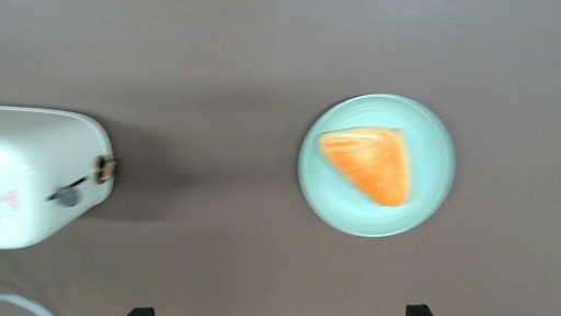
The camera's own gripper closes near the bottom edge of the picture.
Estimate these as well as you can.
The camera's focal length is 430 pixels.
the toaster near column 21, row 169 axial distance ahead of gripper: 28 centimetres
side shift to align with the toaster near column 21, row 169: 29 centimetres to the left
